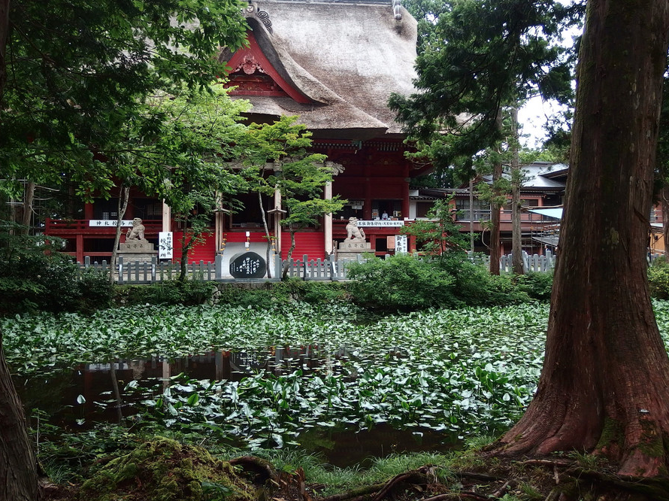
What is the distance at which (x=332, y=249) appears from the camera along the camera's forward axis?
59.9ft

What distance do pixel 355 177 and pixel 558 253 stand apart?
58.9 ft

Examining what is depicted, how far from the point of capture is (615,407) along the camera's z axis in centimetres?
290

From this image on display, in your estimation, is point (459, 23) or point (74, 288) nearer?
point (459, 23)

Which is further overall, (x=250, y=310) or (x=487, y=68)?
(x=250, y=310)

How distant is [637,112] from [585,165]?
403 mm

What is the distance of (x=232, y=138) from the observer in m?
12.4

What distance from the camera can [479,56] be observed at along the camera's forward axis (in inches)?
252

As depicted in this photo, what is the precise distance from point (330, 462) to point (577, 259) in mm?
2142

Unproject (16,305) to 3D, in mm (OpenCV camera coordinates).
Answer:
(-6287, 1074, 10170)

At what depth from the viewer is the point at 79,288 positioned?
11368mm

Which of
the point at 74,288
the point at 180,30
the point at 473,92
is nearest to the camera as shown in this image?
the point at 180,30

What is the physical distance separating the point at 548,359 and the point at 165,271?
12136mm

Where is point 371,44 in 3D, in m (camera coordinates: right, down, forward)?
(1.76, -9.75, 24.19)

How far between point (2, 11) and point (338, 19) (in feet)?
84.2

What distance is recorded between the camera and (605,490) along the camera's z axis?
2520 millimetres

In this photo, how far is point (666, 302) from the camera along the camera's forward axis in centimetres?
1300

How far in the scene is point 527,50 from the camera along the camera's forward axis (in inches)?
249

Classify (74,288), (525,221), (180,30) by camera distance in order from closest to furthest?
(180,30)
(74,288)
(525,221)

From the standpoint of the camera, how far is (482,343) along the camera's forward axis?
26.2 feet

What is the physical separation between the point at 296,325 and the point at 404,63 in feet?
55.5

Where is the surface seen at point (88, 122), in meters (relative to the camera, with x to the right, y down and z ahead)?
(-2.68, -1.39, 5.53)

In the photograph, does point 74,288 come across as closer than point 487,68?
No
